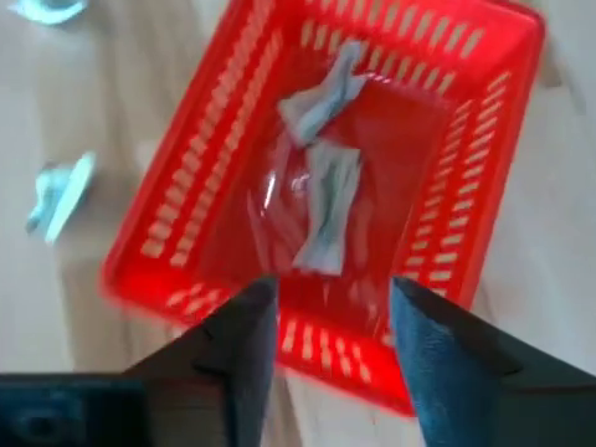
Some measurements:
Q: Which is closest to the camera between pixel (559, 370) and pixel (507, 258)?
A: pixel (559, 370)
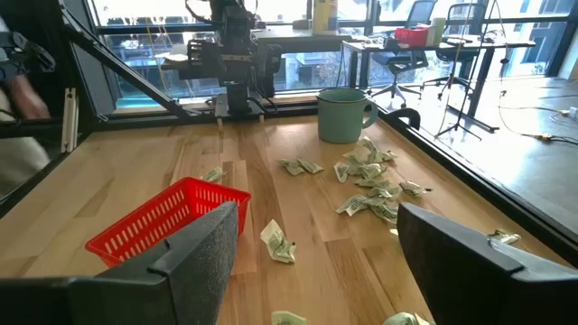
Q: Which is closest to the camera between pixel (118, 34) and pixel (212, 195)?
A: pixel (212, 195)
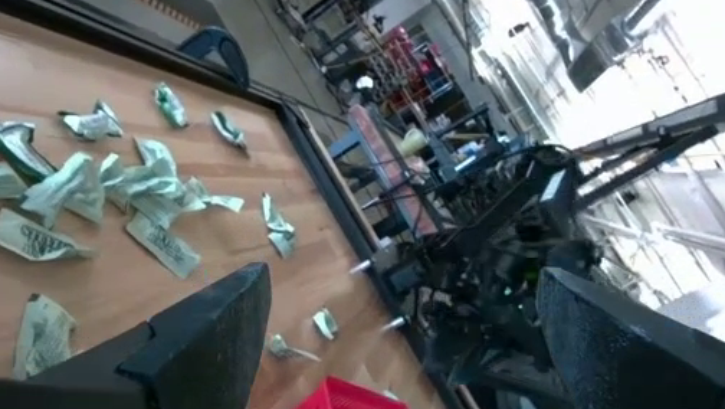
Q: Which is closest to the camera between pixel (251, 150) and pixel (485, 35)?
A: pixel (251, 150)
